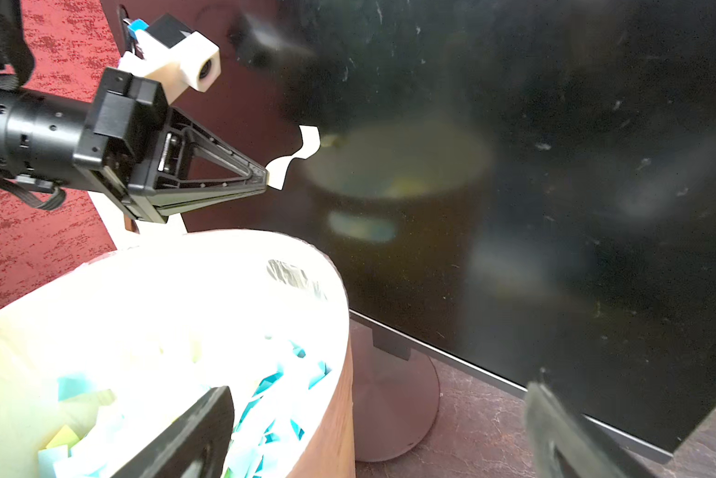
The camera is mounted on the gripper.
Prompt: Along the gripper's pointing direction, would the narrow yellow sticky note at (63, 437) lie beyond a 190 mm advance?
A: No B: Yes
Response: A: No

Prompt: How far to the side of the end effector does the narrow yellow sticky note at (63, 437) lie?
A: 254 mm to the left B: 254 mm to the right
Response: A: 254 mm to the left

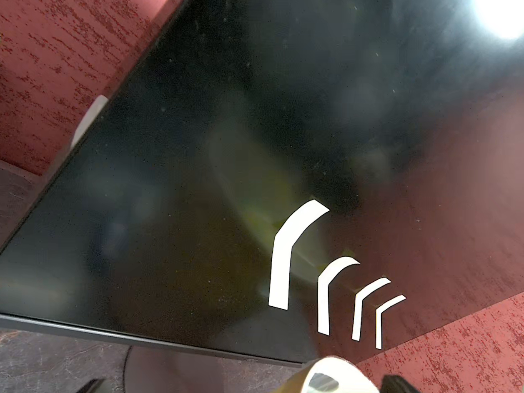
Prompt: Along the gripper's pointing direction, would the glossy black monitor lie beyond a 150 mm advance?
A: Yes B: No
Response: B: No

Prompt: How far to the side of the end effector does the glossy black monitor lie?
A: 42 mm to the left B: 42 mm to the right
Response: B: 42 mm to the right

